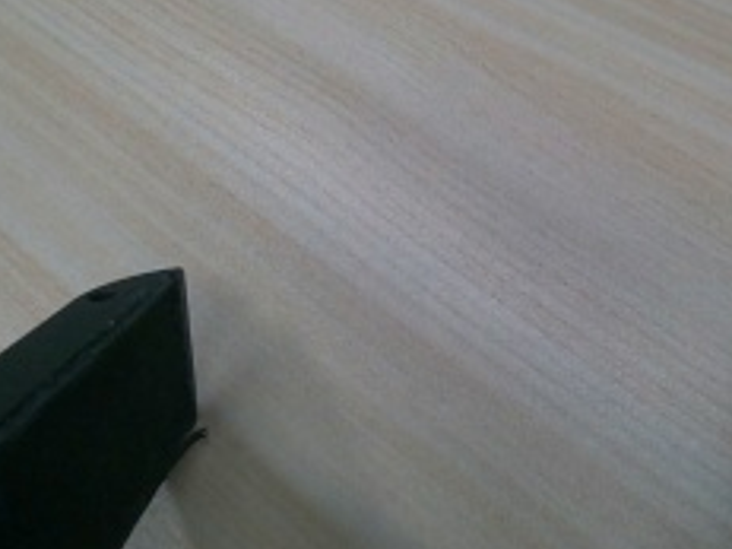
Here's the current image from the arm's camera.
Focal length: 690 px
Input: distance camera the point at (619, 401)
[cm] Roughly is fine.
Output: 10cm.
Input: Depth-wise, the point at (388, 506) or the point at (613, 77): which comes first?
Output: The point at (388, 506) is in front.
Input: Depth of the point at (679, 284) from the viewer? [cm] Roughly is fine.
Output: It's about 10cm away.
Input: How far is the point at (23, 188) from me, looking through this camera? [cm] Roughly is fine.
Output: 12cm, roughly.
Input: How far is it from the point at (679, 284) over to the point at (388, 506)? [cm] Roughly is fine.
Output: I get 5cm.
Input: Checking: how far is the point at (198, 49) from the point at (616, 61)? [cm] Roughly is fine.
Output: Just about 8cm.
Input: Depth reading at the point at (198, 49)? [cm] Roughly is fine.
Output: The point at (198, 49) sits about 13cm away.
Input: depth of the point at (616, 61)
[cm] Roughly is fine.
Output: Depth: 12cm.
